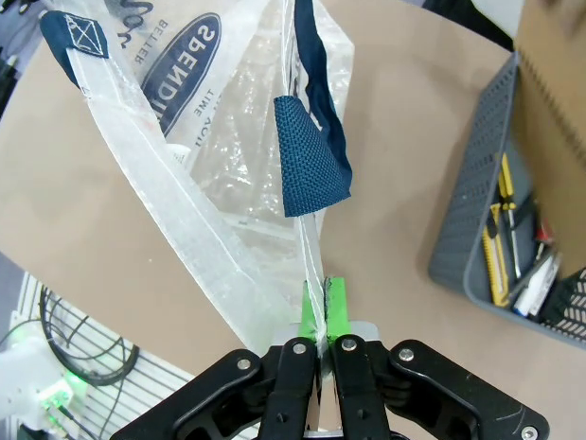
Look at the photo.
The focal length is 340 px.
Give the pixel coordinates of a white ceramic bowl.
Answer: There isn't a white ceramic bowl in this view.
